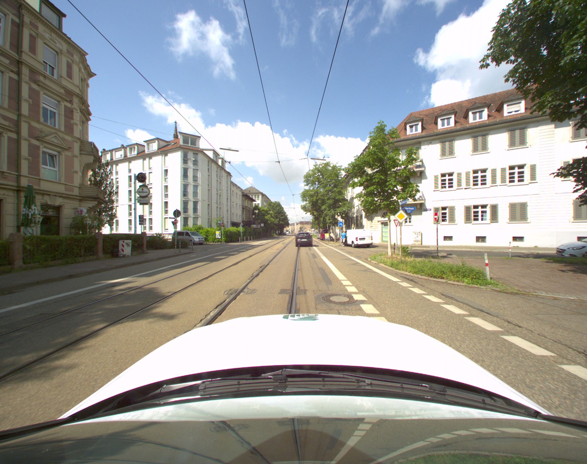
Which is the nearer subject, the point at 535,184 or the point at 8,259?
the point at 8,259

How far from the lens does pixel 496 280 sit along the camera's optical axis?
6.48 metres

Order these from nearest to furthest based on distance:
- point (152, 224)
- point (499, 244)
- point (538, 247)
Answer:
point (538, 247)
point (499, 244)
point (152, 224)

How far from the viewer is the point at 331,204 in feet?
101

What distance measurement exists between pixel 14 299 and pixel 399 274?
10914 millimetres

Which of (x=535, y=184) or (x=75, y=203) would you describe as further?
(x=535, y=184)

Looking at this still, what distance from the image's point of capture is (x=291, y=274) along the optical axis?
7.87 meters

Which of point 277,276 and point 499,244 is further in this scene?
point 499,244

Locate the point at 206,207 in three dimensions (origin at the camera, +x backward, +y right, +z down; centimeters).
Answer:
(-3972, -1651, -420)

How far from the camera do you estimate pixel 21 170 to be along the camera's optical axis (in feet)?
44.1

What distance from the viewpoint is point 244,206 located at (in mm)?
67055

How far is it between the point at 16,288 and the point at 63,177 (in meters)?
13.7

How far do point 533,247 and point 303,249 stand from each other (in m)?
18.3

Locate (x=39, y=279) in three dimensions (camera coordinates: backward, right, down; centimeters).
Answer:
(-753, -884, 164)

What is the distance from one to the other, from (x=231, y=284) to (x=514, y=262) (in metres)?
11.9

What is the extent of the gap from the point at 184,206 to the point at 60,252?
106 ft

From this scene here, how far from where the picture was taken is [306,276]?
7.45 meters

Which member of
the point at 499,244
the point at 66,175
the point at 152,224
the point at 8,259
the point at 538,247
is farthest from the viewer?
the point at 152,224

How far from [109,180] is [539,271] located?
125 ft

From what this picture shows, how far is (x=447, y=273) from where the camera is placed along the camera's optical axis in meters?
7.27

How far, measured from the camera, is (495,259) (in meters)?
11.2

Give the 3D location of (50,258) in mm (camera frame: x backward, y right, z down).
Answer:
(-10012, -11265, 1251)

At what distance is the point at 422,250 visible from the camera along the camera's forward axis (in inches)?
682
